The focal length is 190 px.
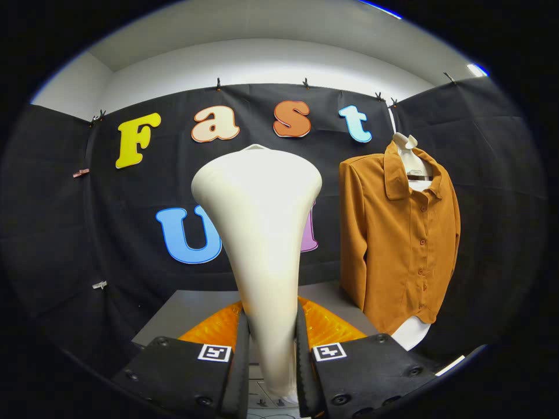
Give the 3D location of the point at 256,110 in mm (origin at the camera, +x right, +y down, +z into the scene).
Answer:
(-106, -551, 807)

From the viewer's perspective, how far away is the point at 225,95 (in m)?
0.770

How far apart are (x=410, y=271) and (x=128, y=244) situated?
3.638 feet

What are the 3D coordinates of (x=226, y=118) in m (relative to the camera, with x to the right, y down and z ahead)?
(-0.248, -0.501, 0.789)

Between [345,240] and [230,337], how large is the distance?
335mm

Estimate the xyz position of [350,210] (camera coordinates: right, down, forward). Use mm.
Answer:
(137, 1, 348)

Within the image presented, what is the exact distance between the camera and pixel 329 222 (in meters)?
0.898

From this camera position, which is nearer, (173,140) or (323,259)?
(173,140)

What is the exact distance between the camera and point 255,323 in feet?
0.313

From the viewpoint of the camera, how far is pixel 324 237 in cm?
90.0

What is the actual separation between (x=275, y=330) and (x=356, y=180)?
12.87 inches

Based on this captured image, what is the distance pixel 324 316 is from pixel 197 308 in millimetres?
433

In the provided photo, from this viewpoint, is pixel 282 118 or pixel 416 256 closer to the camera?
pixel 416 256

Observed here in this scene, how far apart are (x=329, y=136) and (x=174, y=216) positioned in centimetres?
85.2

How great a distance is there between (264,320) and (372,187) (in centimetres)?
34.7

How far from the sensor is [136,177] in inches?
27.83

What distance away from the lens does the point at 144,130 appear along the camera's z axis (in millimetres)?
692

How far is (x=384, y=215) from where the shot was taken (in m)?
0.352

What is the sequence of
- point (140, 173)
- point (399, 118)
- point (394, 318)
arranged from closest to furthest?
1. point (394, 318)
2. point (140, 173)
3. point (399, 118)

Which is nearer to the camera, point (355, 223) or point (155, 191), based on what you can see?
point (355, 223)

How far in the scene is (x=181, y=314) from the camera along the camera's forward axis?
35.9cm

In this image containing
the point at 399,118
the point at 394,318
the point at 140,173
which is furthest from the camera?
the point at 399,118

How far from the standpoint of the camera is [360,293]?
1.118ft
